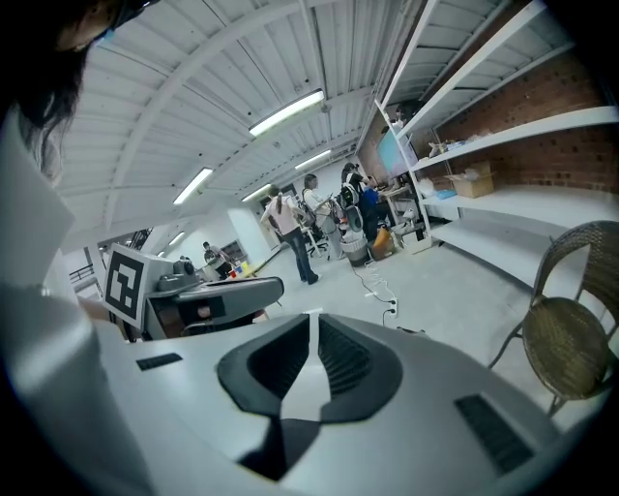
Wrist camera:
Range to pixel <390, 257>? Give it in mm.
approximately 1918 millimetres

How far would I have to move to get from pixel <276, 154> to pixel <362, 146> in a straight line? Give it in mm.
approximately 2936 millimetres

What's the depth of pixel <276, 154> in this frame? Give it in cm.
approximately 355.5 centimetres

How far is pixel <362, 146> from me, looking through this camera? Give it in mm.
approximately 4343 millimetres

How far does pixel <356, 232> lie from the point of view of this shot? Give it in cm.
approximately 228.9 centimetres

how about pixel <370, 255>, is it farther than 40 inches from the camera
yes

